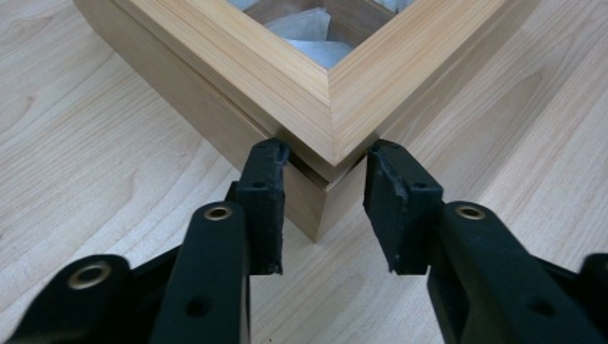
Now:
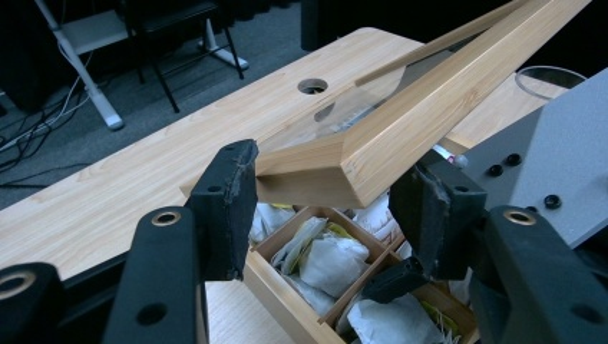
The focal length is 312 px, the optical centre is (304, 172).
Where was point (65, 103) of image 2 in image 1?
out of view
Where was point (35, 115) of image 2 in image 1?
out of view
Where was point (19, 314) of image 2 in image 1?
on the gripper
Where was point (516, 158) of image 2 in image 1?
moved
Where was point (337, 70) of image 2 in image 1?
out of view
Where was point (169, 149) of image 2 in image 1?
out of view
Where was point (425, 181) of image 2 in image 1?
on the gripper
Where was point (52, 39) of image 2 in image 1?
out of view
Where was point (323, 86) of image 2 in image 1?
out of view
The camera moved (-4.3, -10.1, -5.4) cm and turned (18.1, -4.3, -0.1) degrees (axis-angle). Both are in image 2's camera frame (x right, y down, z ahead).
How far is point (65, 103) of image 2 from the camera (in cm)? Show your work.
Match in image 1: out of view, so can't triangulate
Depth ≈ 171.3 cm
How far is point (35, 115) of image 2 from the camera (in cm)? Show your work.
Match in image 1: out of view, so can't triangulate
Depth ≈ 168.4 cm
